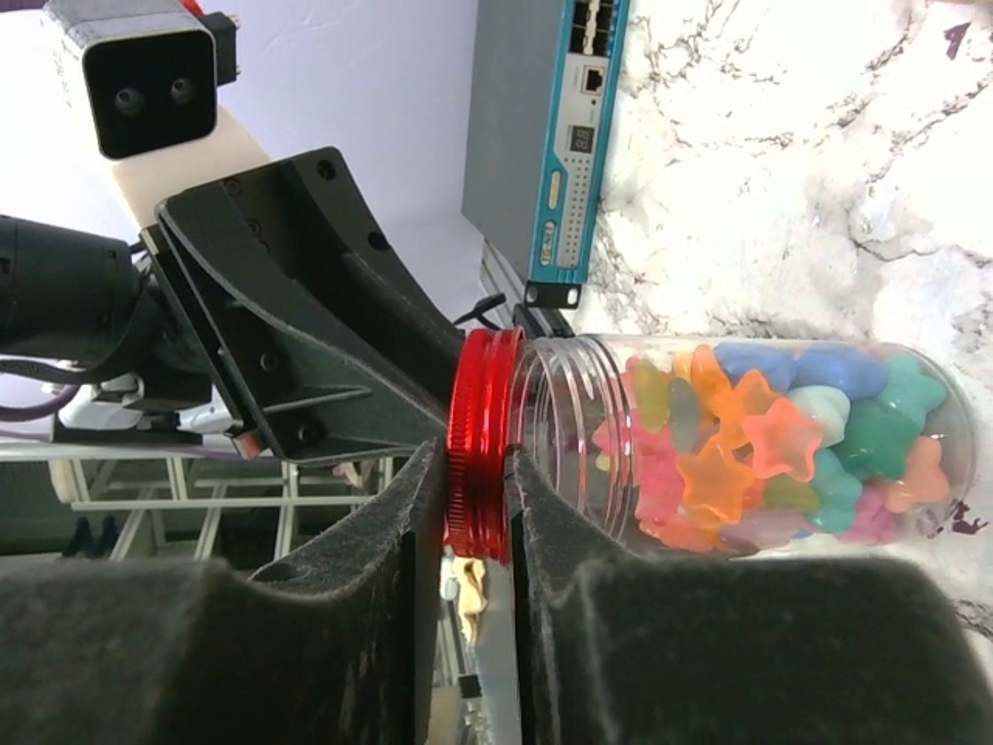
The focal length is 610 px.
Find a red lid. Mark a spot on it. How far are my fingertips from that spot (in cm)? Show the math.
Where the fingertips would meet: pixel (477, 456), depth ≈ 14.9 cm
Red lid: pixel (484, 379), depth ≈ 14.8 cm
Ahead = object depth − fingertip depth = 14.8 − 14.9 = -0.1 cm
Right of the fingertips ≈ 0.2 cm
Down from the fingertips ≈ -1.9 cm
Total distance = √(ahead² + right² + down²) = √((-0.1)² + 0.2² + (-1.9)²) = 1.9 cm
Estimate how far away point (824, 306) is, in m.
0.219
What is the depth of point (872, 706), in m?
0.030
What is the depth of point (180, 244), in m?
0.193
